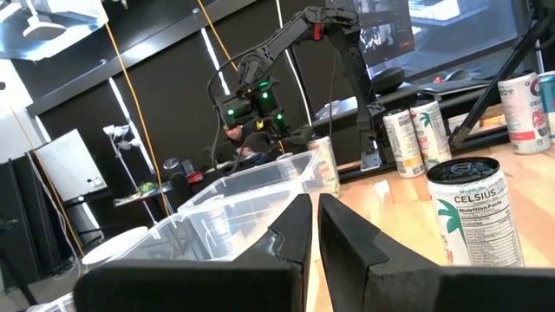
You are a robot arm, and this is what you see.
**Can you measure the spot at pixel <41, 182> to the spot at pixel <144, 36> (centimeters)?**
278.7 centimeters

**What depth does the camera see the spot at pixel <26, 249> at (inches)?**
149.9 inches

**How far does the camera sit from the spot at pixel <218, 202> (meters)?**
0.461 meters

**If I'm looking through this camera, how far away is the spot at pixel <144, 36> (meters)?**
3.211 meters

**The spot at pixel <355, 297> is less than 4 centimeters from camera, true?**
No

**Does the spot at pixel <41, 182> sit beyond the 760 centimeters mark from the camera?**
No

